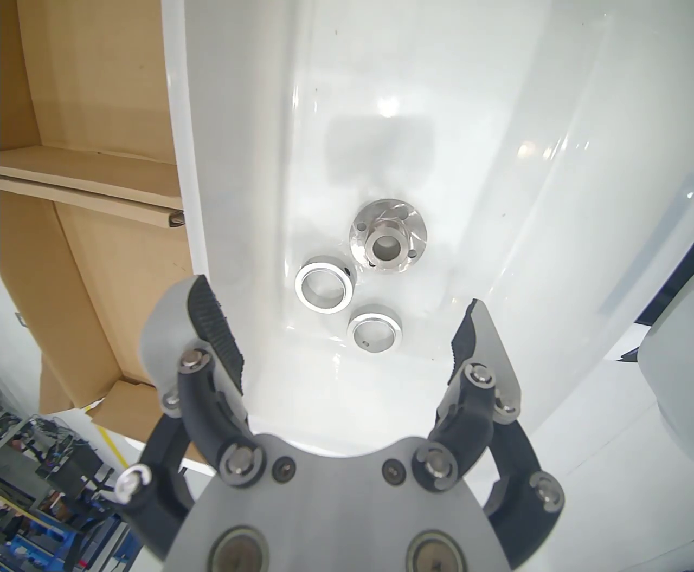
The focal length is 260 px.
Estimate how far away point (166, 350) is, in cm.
8.1
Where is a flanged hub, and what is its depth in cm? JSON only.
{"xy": [389, 242], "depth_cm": 18.2}
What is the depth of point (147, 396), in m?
0.351
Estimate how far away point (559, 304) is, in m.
0.195
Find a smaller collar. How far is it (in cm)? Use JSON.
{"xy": [375, 329], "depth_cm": 23.6}
